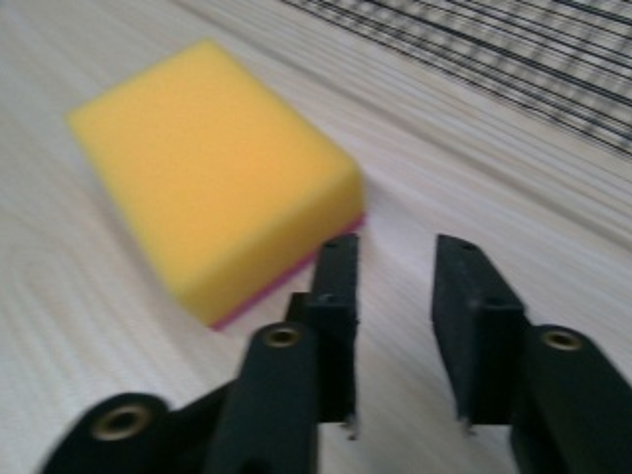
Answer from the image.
(1) How far is the surface at (348, 196) away from the sponge at (216, 172)?
[A] 9.2 centimeters
[B] 4.4 centimeters
Solution: [B]
(2) From where the camera stands, is the surface at (611, 170) or the surface at (271, 344) closer?
[A] the surface at (271, 344)
[B] the surface at (611, 170)
Solution: [A]
(3) Estimate the camera's range to the sponge at (216, 172).
[A] 27.8 centimeters
[B] 7.6 centimeters
[C] 14.5 centimeters
[D] 3.9 centimeters
Solution: [C]
(4) The surface at (196, 257): less than 7 centimeters from camera?
[A] Yes
[B] No
Solution: [B]
